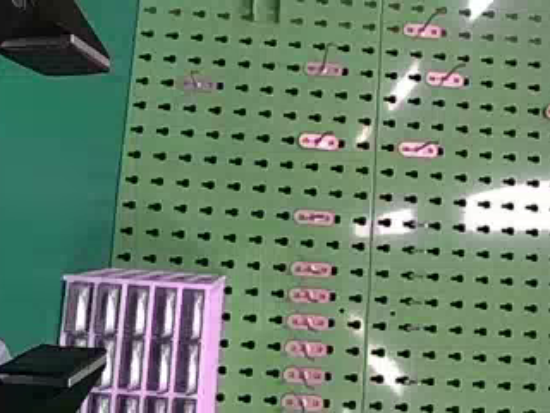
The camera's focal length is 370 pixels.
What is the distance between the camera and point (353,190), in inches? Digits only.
28.7

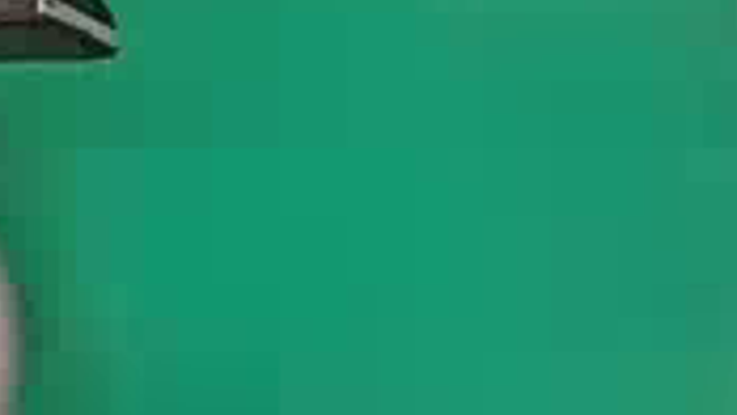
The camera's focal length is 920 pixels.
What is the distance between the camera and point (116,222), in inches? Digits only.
12.7

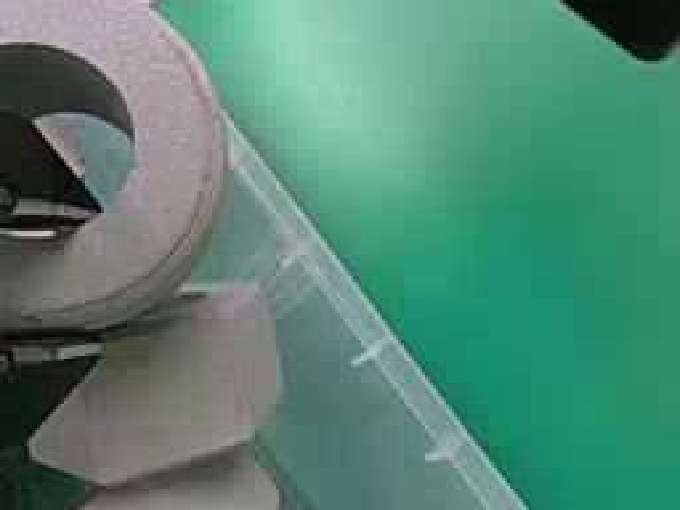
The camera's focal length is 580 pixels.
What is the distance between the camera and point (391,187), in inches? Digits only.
18.3

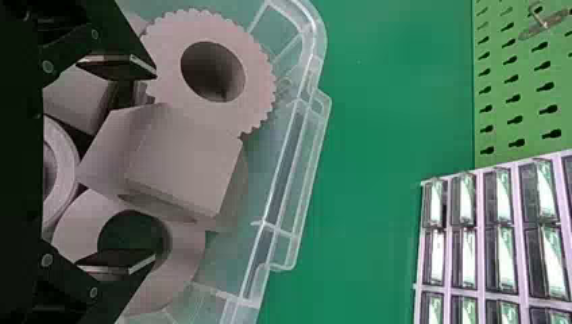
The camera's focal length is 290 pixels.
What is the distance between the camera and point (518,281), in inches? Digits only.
12.2

